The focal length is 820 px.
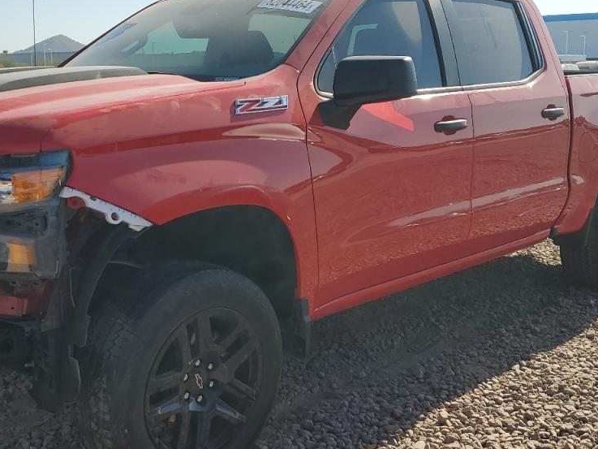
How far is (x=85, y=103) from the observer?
2802 millimetres

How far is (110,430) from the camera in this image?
282 centimetres

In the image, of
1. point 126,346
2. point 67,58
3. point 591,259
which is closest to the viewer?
point 126,346

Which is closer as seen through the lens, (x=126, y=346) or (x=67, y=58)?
(x=126, y=346)

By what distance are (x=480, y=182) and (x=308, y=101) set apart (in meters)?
1.38

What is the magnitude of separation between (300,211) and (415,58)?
125 centimetres

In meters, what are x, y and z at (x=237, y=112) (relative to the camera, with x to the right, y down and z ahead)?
(-0.24, -0.43, 3.15)

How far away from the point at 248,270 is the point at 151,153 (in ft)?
3.05

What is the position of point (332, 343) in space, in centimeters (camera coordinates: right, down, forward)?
(20, 70, 482)

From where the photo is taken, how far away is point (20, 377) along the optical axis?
4.15 m

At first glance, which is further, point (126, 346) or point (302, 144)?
point (302, 144)

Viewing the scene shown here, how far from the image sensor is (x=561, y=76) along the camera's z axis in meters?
5.16

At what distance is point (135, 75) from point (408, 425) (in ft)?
6.58

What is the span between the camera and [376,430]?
12.3 feet

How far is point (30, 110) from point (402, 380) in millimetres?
2480

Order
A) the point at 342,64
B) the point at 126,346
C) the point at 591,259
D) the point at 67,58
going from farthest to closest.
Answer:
1. the point at 591,259
2. the point at 67,58
3. the point at 342,64
4. the point at 126,346

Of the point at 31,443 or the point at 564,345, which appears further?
the point at 564,345

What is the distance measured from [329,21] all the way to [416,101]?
620 millimetres

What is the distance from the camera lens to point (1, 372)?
4.10 m

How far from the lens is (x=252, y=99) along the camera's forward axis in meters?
3.21

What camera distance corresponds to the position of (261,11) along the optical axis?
392 cm

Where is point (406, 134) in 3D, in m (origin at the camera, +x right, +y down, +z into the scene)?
(0.50, -0.42, 3.88)

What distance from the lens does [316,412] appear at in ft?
12.9
